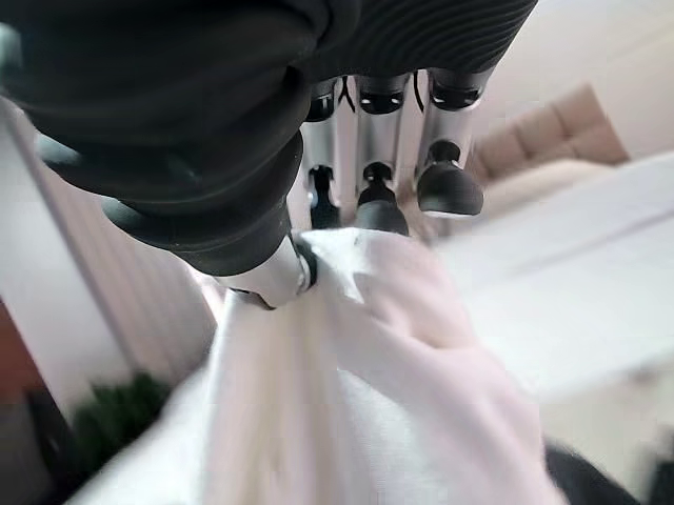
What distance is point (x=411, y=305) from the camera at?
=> 10.2 centimetres
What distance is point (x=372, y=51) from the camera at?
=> 7.6 centimetres
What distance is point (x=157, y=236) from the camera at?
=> 6.8 centimetres
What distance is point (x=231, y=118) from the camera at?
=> 5.3 centimetres
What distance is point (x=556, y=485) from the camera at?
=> 22.2 centimetres
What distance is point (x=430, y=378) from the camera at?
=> 9.0 centimetres
